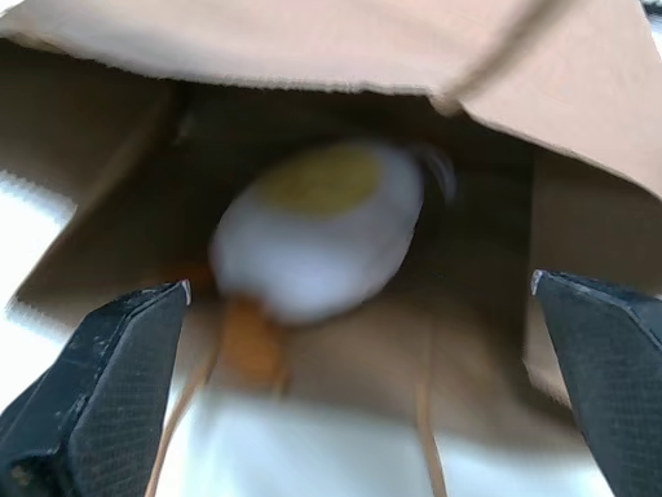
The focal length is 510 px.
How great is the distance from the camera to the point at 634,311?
75 millimetres

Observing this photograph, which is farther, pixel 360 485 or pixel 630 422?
pixel 360 485

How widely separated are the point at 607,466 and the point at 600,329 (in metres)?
0.021

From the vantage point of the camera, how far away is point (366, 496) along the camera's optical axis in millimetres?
146

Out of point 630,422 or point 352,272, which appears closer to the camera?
point 630,422

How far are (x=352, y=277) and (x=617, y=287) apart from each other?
0.290 feet

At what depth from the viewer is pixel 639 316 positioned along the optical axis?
7.4 centimetres

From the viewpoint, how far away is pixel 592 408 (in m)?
0.084

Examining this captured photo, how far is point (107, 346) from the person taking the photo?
0.069m

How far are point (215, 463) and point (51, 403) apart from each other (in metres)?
0.104

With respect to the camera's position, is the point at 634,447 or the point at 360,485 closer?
the point at 634,447

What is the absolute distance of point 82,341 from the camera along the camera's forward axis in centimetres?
7.0

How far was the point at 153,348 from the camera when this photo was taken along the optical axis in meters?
0.081

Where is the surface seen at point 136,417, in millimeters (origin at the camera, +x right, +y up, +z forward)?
(-28, -25, 73)

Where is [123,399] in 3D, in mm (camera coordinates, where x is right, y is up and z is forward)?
(-28, -21, 69)

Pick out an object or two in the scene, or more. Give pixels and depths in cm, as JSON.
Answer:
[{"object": "egg plush", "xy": [321, 231], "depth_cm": 16.4}]

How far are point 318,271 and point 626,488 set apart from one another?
10.1 centimetres

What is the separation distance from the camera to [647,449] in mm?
70
